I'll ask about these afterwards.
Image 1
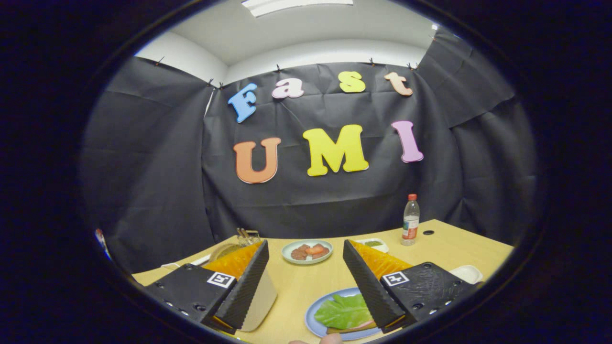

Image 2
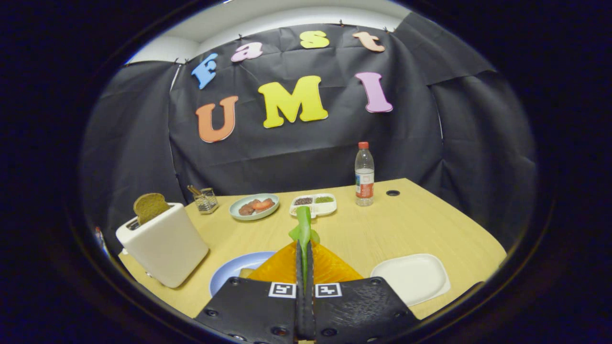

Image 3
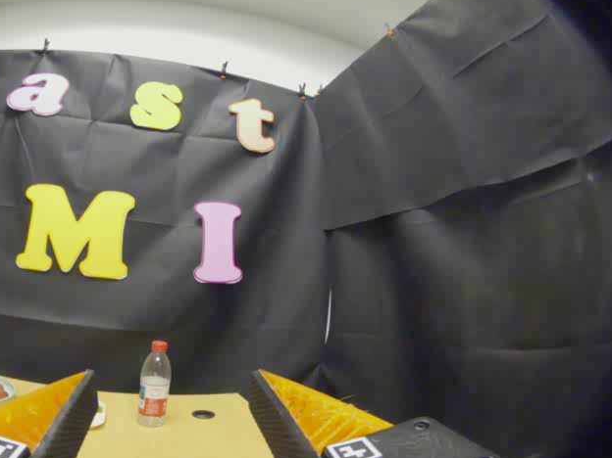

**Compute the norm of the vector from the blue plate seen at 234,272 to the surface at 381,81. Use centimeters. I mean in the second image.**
111.0

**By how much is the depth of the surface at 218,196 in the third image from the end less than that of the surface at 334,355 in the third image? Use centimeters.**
13.8

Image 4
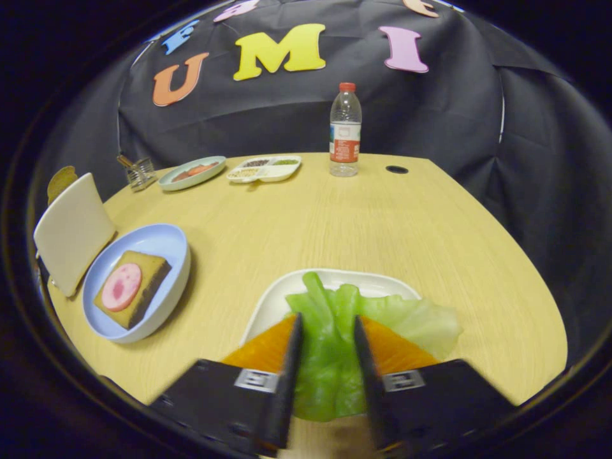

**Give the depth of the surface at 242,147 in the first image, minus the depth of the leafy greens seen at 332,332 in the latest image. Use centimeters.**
78.6

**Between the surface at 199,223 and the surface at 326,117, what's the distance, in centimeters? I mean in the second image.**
83.9

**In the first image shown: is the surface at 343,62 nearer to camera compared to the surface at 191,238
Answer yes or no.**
No

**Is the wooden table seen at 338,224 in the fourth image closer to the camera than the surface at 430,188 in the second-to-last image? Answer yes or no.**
Yes

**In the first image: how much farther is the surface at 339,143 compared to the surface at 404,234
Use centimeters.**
40.6

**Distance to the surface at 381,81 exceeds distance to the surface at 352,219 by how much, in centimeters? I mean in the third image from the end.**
23.6

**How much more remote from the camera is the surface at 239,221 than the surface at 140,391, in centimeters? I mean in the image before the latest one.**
55.6

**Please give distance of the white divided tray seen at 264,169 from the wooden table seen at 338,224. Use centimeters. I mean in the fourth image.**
28.1

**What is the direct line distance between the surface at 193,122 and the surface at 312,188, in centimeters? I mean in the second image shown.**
93.0

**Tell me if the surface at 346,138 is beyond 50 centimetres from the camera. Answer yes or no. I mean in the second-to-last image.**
Yes

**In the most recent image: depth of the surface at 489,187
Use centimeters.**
57.5

